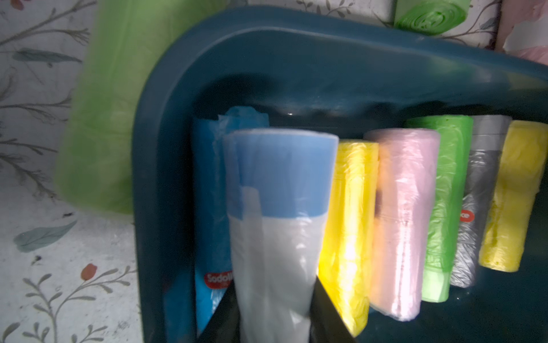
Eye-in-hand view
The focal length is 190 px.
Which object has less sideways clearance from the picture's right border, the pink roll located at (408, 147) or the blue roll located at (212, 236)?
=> The pink roll
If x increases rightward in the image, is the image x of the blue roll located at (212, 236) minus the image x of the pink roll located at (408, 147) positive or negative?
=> Negative
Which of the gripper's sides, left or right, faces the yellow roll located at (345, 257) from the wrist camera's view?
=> Right
